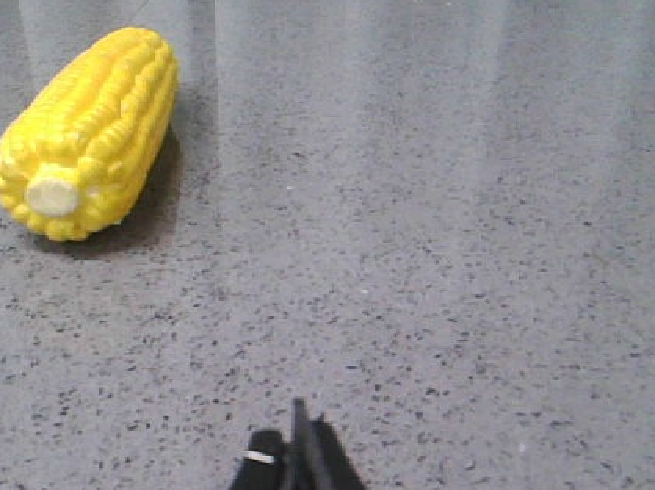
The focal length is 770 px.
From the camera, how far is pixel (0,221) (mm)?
288 millimetres
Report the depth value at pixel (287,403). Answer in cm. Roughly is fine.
21 centimetres
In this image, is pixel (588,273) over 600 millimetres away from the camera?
no
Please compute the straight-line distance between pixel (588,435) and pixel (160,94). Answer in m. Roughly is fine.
0.21 metres
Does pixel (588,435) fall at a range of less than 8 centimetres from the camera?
no
